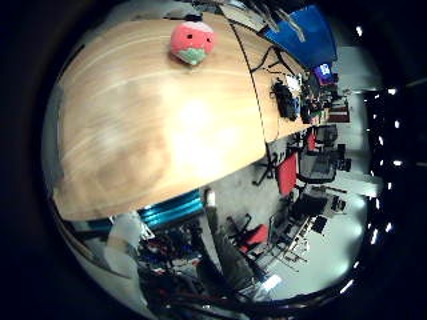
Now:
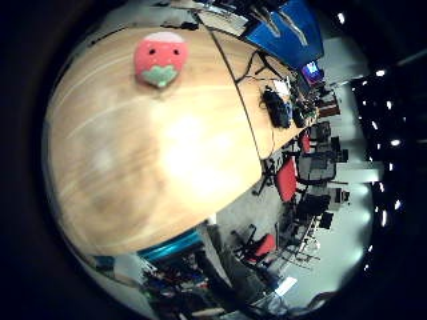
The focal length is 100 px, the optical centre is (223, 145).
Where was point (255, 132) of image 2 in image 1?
[263, 117]
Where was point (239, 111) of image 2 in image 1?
[251, 96]
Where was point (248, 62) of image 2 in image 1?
[264, 55]
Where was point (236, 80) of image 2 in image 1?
[251, 70]
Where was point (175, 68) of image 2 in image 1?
[205, 52]
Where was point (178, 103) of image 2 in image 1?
[203, 80]
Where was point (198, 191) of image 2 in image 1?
[211, 153]
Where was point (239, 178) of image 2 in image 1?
[245, 150]
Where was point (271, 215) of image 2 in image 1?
[267, 208]
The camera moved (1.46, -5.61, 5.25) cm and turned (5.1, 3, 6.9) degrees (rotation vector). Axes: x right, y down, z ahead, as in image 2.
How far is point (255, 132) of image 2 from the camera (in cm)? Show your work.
In image 1: (263, 117)
Lens distortion: small
With the camera's turn undone = (263, 117) rotated by (-5.1, -3, -6.9) degrees = (253, 123)
Shift in y = 123 - 132 = -9 px, too small to triangulate
Estimated depth: about 40.8 cm
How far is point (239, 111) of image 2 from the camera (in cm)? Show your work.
In image 1: (251, 96)
Lens distortion: too large to triangulate
Estimated depth: about 30.9 cm
